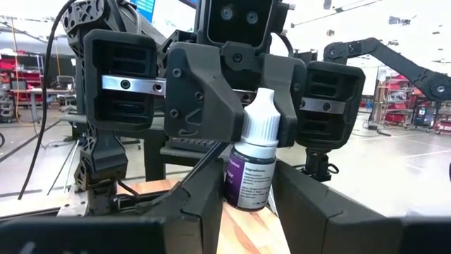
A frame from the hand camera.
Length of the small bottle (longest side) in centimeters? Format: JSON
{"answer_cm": 4.7}

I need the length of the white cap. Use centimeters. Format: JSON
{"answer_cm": 2.2}

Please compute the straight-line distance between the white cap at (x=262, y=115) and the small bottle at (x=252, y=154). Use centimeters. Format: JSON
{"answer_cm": 1.4}

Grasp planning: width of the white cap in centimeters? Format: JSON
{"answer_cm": 1.3}

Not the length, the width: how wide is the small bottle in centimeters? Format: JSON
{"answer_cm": 1.6}

